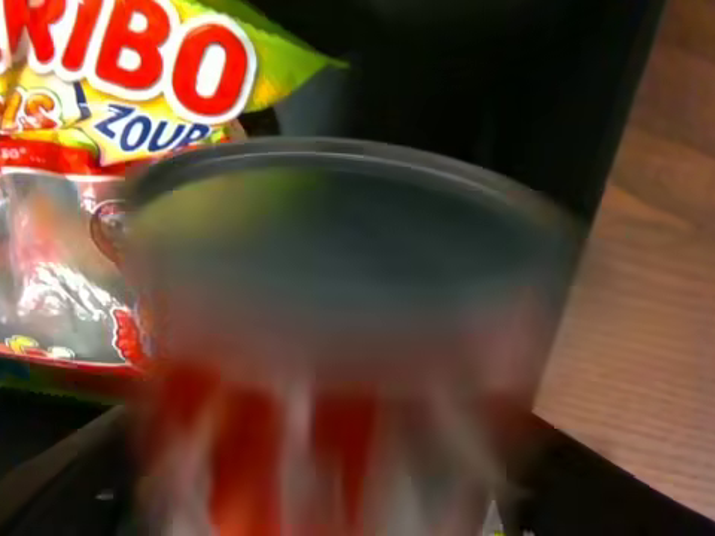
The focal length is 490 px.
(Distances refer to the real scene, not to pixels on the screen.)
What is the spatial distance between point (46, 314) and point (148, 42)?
91 mm

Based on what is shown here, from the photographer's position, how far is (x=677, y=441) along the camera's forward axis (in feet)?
0.630

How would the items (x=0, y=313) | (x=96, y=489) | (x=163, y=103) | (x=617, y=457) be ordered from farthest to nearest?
(x=617, y=457) → (x=0, y=313) → (x=163, y=103) → (x=96, y=489)

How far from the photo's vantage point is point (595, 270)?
0.175 m

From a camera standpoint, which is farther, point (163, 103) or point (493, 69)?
point (493, 69)

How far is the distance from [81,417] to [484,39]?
7.23 inches

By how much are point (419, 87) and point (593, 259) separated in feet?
0.277

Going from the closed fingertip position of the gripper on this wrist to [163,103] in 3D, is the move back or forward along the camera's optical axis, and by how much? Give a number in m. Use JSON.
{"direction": "forward", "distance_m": 0.027}

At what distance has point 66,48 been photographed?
0.112 m

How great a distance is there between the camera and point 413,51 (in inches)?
5.96

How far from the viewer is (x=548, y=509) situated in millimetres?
79

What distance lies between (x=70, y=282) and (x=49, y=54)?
0.214 ft

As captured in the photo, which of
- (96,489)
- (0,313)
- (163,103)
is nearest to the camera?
(96,489)

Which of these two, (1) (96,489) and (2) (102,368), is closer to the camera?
(1) (96,489)

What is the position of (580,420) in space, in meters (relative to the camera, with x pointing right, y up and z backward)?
(0.083, -0.057, -0.190)

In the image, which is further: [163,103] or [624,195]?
[624,195]

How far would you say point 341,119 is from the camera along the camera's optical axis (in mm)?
155

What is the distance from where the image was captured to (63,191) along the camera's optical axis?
12.9 centimetres

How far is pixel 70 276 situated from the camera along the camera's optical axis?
5.50 inches

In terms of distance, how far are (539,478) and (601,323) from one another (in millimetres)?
116

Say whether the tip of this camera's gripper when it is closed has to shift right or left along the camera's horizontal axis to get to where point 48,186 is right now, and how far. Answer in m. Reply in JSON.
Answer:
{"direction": "left", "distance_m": 0.077}

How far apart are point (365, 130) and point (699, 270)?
0.124m

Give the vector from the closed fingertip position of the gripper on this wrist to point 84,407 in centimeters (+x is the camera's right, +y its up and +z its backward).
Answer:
(-9.0, -1.6, -7.2)

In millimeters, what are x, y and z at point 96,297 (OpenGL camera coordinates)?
(-81, -9, -143)

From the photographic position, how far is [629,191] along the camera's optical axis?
168mm

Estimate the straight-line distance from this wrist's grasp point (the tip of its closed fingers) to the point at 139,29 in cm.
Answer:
10.5

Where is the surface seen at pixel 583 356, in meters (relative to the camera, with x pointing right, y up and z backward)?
(0.081, -0.032, -0.183)
